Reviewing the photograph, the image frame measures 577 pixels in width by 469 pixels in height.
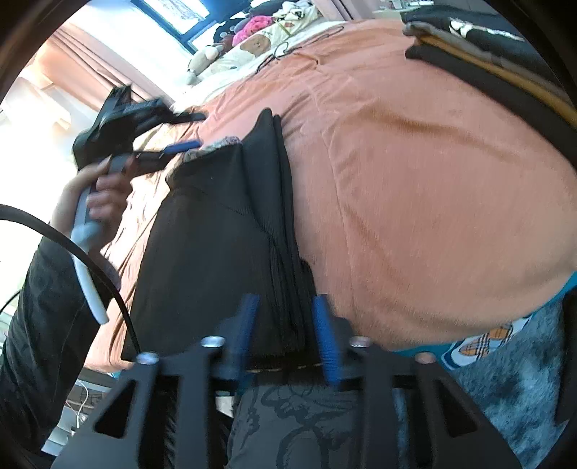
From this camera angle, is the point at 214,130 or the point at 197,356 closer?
the point at 197,356

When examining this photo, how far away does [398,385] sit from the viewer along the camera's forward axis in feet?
0.204

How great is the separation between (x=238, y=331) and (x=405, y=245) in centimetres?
9.8

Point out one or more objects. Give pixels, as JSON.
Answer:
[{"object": "garment", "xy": [216, 245]}, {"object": "grey rug", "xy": [505, 397]}]

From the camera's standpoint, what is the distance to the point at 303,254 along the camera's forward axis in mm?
156

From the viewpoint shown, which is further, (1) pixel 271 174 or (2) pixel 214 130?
(2) pixel 214 130

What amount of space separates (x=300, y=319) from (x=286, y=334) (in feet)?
0.040

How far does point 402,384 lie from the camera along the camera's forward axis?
62mm

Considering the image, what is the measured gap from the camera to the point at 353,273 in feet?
0.420

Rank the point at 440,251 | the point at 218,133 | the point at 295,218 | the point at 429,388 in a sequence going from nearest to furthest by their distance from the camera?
the point at 429,388 < the point at 440,251 < the point at 295,218 < the point at 218,133

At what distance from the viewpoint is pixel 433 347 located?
0.087 m

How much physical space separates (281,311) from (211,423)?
3.54 inches

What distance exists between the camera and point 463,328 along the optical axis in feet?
0.262

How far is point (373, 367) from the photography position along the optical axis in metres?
0.064

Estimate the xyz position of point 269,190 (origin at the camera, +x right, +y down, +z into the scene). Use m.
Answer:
(-0.012, -0.041, 0.184)

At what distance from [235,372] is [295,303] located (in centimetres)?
7.2

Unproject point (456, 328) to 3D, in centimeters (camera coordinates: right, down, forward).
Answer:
(8.4, 4.3, 8.3)

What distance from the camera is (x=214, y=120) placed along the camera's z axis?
58.2cm
